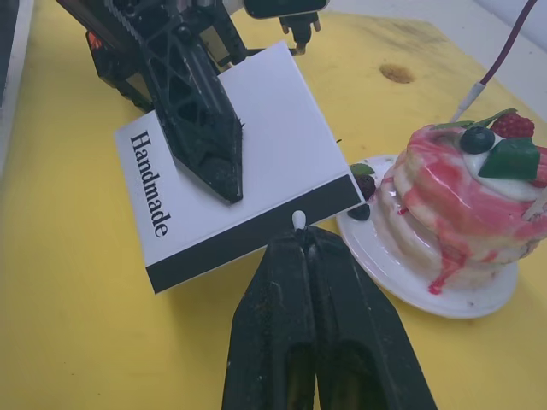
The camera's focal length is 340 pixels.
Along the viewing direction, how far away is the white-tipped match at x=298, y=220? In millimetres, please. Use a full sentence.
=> The range from the camera to the white-tipped match at x=298, y=220 is 113 millimetres.
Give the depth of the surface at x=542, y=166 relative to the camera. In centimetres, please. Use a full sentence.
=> The distance between the lens and the surface at x=542, y=166 is 15 centimetres.
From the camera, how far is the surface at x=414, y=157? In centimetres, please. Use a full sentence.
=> The surface at x=414, y=157 has a depth from the camera of 17 centimetres.
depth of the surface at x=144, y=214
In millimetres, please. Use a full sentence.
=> Seen from the camera, the surface at x=144, y=214 lies at a depth of 132 millimetres.
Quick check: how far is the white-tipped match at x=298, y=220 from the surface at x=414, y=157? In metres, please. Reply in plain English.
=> Straight-line distance, the white-tipped match at x=298, y=220 to the surface at x=414, y=157: 0.10 metres.
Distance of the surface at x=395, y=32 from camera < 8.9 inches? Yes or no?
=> no
